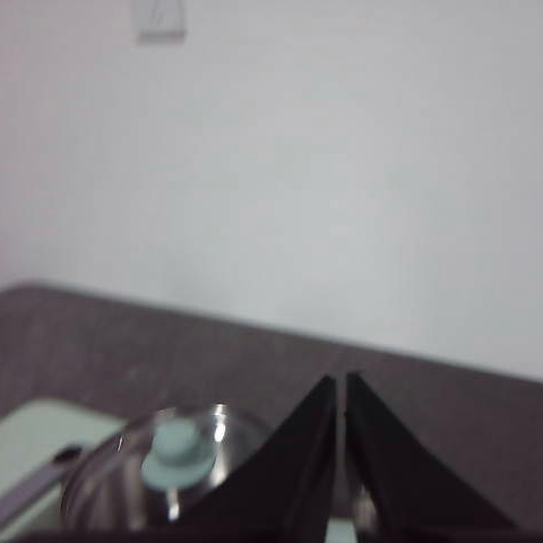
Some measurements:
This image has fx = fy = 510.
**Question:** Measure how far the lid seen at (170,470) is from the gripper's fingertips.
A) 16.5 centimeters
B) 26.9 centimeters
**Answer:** B

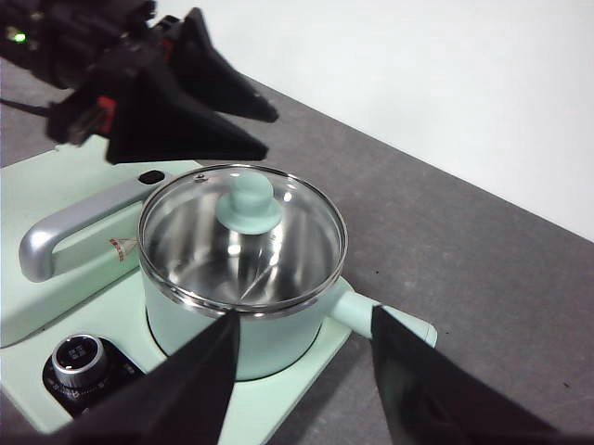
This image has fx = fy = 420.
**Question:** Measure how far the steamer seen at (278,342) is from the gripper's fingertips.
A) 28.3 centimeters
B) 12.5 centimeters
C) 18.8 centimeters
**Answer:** C

